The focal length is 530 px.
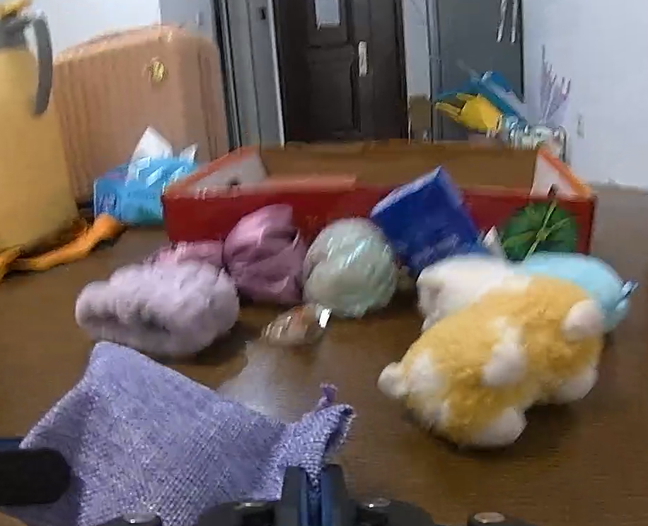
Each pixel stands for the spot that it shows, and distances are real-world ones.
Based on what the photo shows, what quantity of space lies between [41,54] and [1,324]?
1.069 feet

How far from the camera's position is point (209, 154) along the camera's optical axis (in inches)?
28.19

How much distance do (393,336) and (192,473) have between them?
17.5 cm

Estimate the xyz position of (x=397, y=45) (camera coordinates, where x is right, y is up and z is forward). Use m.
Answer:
(0.660, 2.005, 4.488)

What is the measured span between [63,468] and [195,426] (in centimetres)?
4.9

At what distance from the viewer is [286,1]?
14.719ft

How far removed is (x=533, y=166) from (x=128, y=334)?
1.432 feet

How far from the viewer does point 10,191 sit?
1.779 feet

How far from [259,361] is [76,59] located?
0.578m

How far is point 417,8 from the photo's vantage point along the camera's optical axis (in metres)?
4.321

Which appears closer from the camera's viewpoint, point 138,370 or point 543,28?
point 138,370

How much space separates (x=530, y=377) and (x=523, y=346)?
1.4cm

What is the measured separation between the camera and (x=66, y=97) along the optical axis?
0.653 m

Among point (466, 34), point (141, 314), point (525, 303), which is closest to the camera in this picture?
point (525, 303)

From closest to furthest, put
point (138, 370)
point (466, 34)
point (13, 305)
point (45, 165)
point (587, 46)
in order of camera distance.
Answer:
point (138, 370) < point (13, 305) < point (45, 165) < point (587, 46) < point (466, 34)

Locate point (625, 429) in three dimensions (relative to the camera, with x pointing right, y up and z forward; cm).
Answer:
(14.6, -7.4, 21.3)

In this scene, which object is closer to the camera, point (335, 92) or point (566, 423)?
point (566, 423)

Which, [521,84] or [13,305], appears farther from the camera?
[521,84]

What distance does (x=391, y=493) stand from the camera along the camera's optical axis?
7.52 inches

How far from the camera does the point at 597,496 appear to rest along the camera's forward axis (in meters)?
0.177

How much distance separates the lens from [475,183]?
0.553 meters

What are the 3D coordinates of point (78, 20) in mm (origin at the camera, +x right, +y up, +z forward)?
(-1417, 1501, 2648)

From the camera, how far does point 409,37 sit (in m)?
4.442
